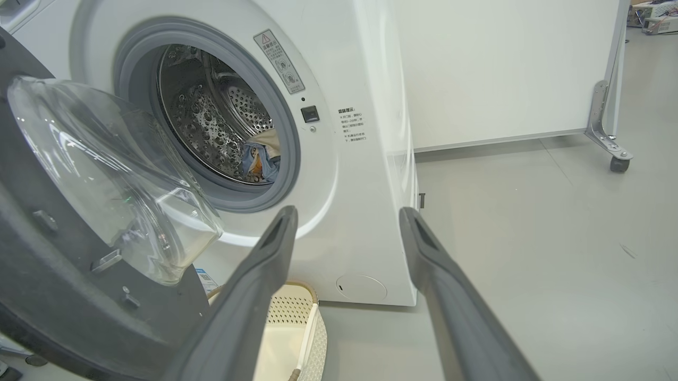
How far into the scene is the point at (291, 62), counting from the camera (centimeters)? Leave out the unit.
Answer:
30.1
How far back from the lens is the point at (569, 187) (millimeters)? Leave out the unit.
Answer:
698
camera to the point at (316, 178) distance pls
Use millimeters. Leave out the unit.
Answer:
393
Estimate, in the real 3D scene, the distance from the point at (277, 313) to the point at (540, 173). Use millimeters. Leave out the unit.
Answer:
824
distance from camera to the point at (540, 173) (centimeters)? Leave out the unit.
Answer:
77.2
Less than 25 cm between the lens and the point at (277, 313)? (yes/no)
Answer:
no
